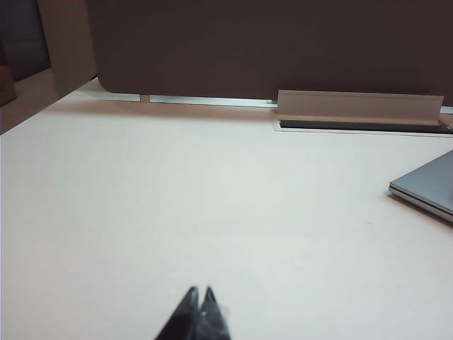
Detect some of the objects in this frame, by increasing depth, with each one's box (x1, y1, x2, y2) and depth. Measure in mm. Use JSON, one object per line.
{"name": "gray laptop", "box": [389, 150, 453, 222], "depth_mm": 429}
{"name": "dark desk divider panel", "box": [87, 0, 453, 105], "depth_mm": 706}

